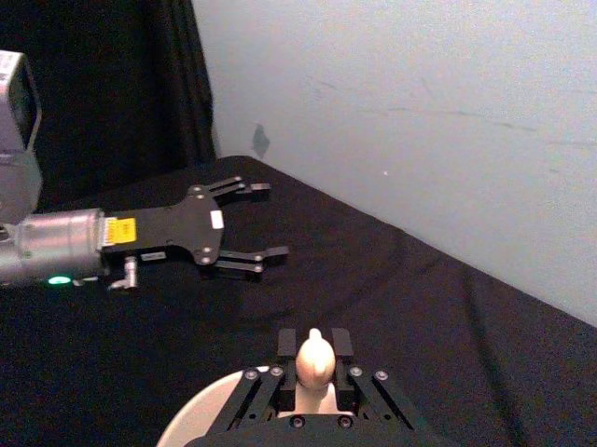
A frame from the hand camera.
Q: Estimate the camera's range to the spot at (276, 215).
A: ~0.589 metres
Q: what depth is the spot at (178, 220) at
A: ~0.313 metres
Q: How much more distant than the spot at (169, 330) is the spot at (246, 204)?
A: ~0.241 metres
Q: How far does the camera sit from the spot at (238, 104)?
A: ~0.787 metres
Q: please estimate depth for the spot at (343, 240)
A: ~0.513 metres
